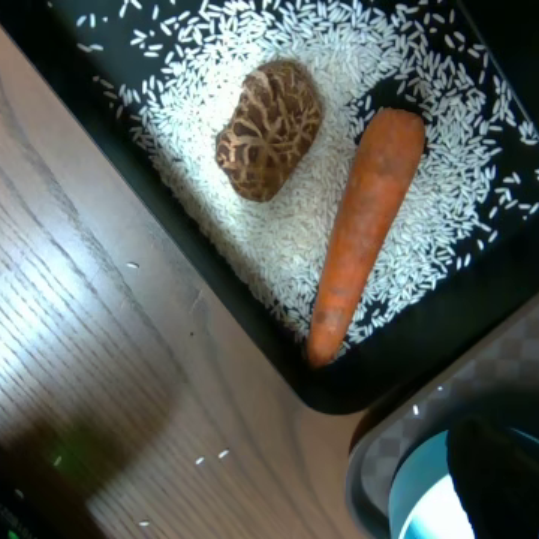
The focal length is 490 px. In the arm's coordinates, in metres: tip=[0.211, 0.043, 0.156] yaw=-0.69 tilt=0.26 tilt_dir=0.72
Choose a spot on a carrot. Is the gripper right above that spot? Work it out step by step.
Carrot: at (391, 142)
Where the gripper would land: (205, 278)
Error right in the image ≈ 0.081 m
Error up in the image ≈ 0.065 m
Image right, in the arm's axes = (cos(yaw), sin(yaw)) = (cos(-0.69), sin(-0.69)) = (0.771, -0.637)
Image up, in the arm's axes = (-sin(yaw), cos(yaw)) = (0.637, 0.771)
Move = error right * image right + error up * image up = 0.081 * (0.771, -0.637) + 0.065 * (0.637, 0.771) = (0.104, -0.001) m
Goal = tip + move = (0.211, 0.043) + (0.104, -0.001) = (0.315, 0.042) m
Length of the move = sqrt(0.104^2 + (-0.001)^2) = 0.104 m
Lined up (within 0.02 m)? 0.104 >= 0.02, so no
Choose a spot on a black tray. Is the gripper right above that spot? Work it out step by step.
Black tray: at (412, 349)
Where the gripper would land: (205, 278)
Error right in the image ≈ 0.106 m
Error up in the image ≈ -0.037 m
Image right, in the arm's axes = (cos(yaw), sin(yaw)) = (cos(-0.69), sin(-0.69)) = (0.771, -0.637)
Image up, in the arm's axes = (-sin(yaw), cos(yaw)) = (0.637, 0.771)
Move = error right * image right + error up * image up = 0.106 * (0.771, -0.637) + (-0.037) * (0.637, 0.771) = (0.058, -0.096) m
Goal = tip + move = (0.211, 0.043) + (0.058, -0.096) = (0.269, -0.053) m
Length of the move = sqrt(0.058^2 + (-0.096)^2) = 0.112 m
Lined up (within 0.02 m)? 0.112 >= 0.02, so no
